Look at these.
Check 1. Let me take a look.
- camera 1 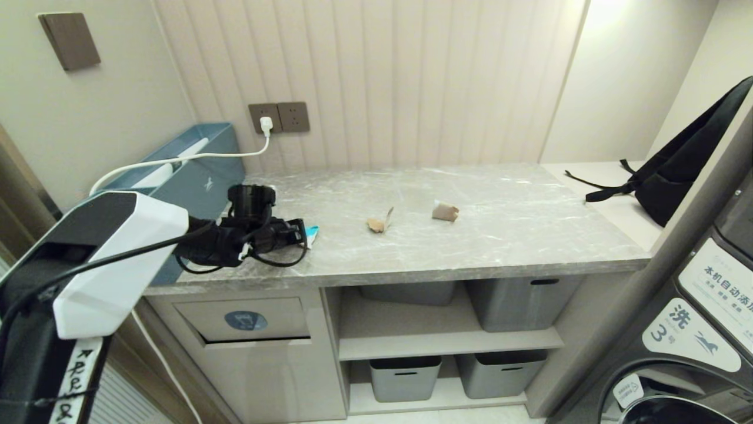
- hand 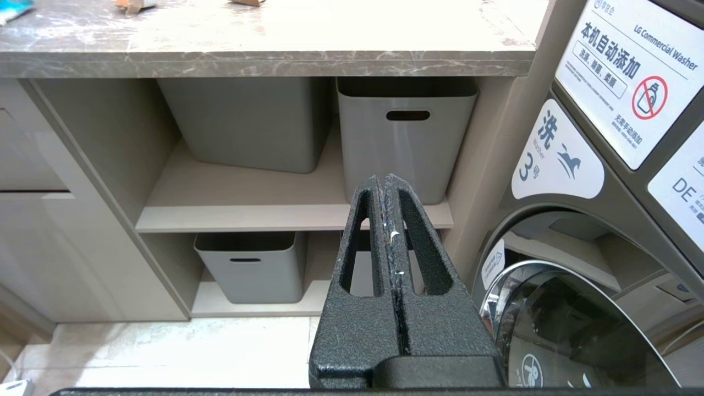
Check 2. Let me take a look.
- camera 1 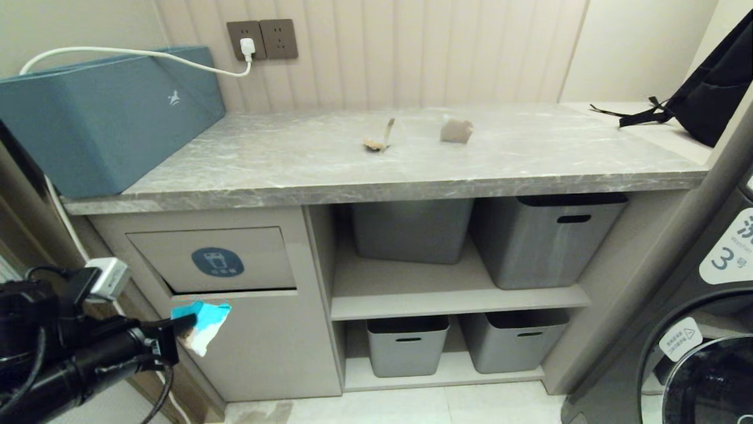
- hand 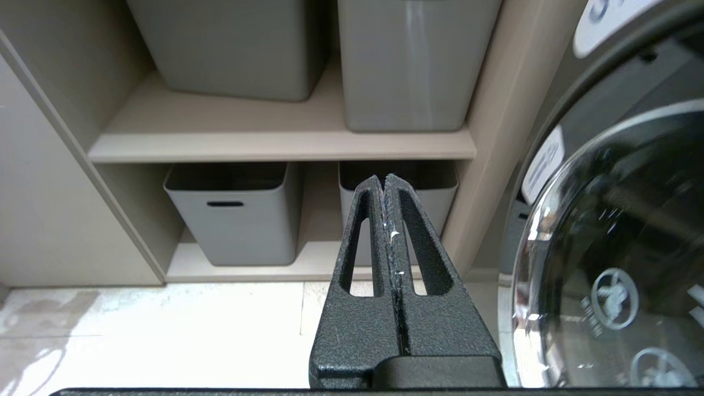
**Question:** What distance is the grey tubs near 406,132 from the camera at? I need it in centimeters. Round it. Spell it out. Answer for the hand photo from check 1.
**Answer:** sixty-eight centimetres

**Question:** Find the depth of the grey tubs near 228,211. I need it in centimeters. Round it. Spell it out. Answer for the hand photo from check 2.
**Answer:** seventy-nine centimetres

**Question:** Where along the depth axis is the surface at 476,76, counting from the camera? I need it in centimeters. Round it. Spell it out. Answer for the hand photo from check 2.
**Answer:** sixty-two centimetres

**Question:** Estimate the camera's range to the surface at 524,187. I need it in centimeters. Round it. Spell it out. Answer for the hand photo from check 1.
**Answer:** forty-nine centimetres

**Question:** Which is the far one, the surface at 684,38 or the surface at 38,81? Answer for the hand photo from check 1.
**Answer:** the surface at 38,81

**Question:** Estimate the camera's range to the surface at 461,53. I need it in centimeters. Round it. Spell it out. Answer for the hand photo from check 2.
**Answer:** fifty-eight centimetres

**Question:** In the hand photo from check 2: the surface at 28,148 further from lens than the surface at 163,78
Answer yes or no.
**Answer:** no

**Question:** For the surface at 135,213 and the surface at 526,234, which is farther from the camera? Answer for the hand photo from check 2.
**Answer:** the surface at 135,213

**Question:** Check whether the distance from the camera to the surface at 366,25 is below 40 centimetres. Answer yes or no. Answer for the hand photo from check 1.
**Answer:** no

